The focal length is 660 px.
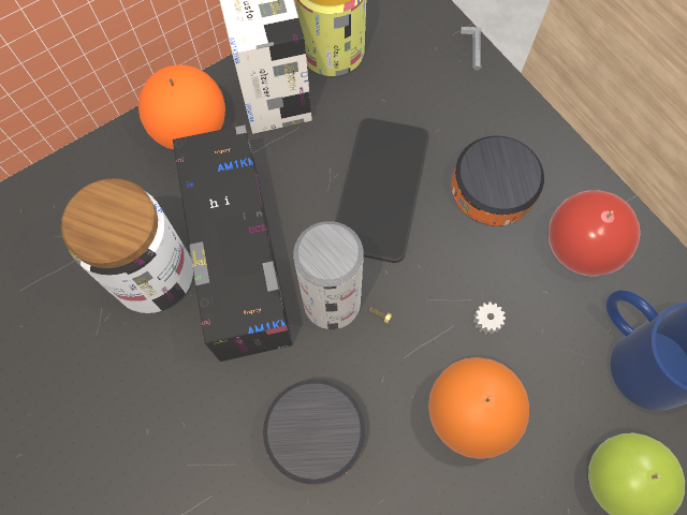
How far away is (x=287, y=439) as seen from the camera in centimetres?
54.4

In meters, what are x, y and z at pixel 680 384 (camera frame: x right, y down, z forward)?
(0.258, 0.097, 0.507)

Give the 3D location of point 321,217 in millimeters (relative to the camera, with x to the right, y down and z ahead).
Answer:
(-22, -40, 653)

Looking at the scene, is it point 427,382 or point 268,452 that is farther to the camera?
point 427,382

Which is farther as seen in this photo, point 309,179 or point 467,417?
point 309,179

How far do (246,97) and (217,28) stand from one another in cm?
42.1

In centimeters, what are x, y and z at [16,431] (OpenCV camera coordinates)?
(-28.7, 15.3, 58.1)

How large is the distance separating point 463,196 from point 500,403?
0.679 ft

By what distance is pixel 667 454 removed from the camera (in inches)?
20.31

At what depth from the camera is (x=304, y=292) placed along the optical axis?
53.6 cm

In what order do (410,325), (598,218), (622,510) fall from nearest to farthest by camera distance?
(622,510) → (598,218) → (410,325)

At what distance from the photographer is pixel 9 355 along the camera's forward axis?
1.987ft

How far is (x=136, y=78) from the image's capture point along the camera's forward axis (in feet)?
3.193

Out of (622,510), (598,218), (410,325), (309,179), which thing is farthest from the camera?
(309,179)

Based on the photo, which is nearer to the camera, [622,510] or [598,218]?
[622,510]

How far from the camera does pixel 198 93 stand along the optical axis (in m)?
0.621

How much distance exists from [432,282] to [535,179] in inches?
5.44

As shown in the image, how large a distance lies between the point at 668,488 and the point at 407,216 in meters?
0.317

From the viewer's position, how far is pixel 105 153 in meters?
0.680

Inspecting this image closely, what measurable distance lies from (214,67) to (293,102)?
123mm

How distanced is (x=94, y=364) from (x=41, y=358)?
1.97 inches

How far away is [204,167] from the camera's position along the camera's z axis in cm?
59.2

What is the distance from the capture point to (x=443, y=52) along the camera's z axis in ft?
2.372
